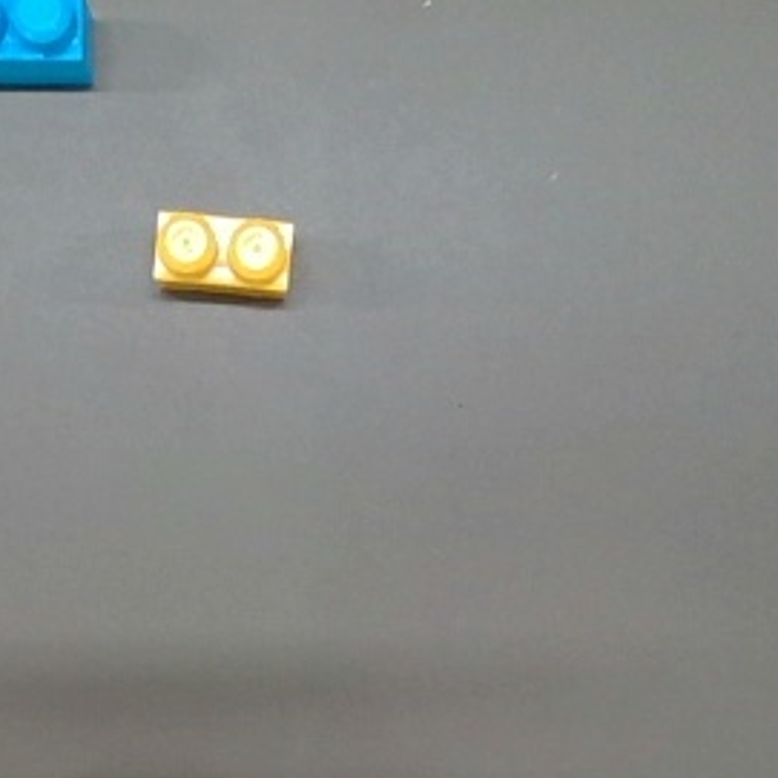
In reality, the yellow block is 3 centimeters wide.
The true length of the yellow block, not its pixel size, is 6 centimeters.
The z-distance from the camera to the yellow block is 50 centimeters.
